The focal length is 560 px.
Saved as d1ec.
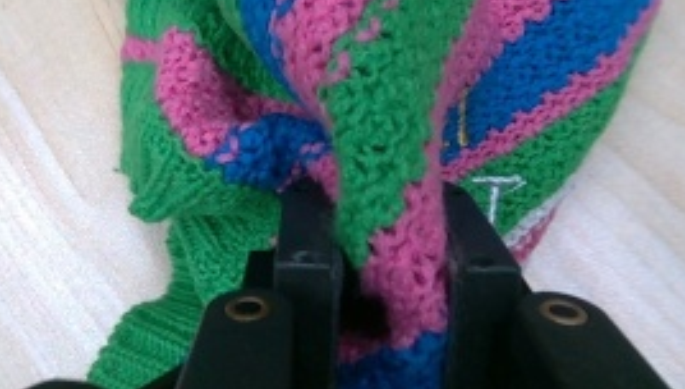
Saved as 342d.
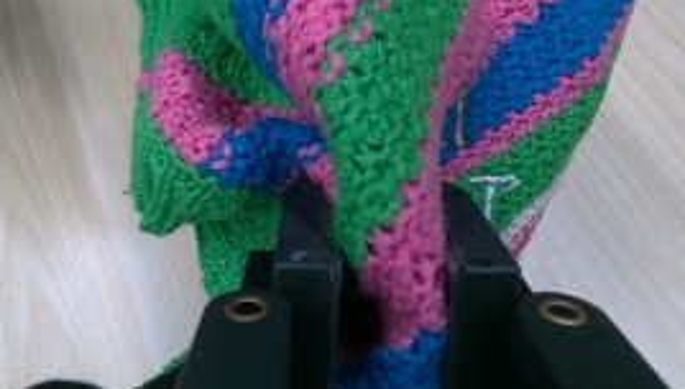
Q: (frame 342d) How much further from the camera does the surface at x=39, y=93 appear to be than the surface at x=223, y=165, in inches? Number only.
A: 6.6
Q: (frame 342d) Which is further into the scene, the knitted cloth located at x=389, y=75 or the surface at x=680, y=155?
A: surface at x=680, y=155
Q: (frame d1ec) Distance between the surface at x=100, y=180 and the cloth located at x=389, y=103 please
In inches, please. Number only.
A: 3.6
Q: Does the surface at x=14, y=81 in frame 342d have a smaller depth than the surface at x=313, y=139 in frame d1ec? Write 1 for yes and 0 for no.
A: 0
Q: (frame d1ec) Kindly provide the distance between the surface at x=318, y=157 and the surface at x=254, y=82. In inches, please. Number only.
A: 1.1
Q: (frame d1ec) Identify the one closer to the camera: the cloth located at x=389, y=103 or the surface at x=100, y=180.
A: cloth located at x=389, y=103
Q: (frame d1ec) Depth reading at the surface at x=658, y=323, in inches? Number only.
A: 5.2
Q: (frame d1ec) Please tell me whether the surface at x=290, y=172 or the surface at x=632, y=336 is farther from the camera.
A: surface at x=632, y=336
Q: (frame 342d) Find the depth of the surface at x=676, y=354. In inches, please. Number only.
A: 8.0
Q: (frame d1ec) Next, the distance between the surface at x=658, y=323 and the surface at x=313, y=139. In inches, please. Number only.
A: 3.7
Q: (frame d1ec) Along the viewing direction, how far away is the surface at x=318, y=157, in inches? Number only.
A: 3.6
